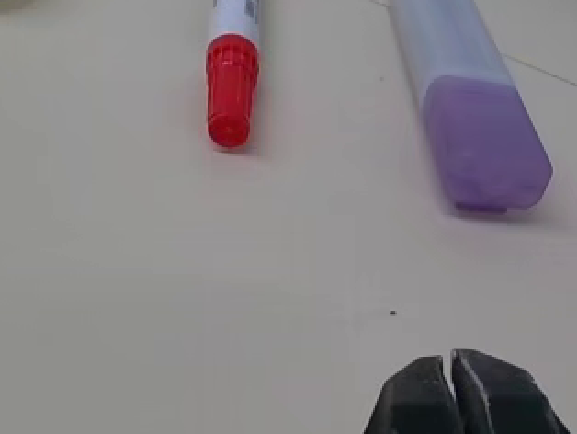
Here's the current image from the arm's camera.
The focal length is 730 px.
- Please report the distance between the lens and the red marker near (234, 15). Report lengths in inches.
= 8.2
- Checking: how far is the lilac marker near (465, 109) from my camera right now, in inches?
= 7.0
- camera to pixel (177, 96) distance pls
Report lengths in inches.
= 7.4
- Please report the distance between the lens and pixel (206, 28). Report lengths in inches.
= 8.5
- How distant is the lilac marker near (465, 109) from the red marker near (234, 15), in inches?
= 2.8
- Does the gap between the lens and pixel (252, 76) exceed 3.3 in? True or false?
= true
- Is pixel (379, 68) at a shallower depth than pixel (416, 366)? True or false?
= false
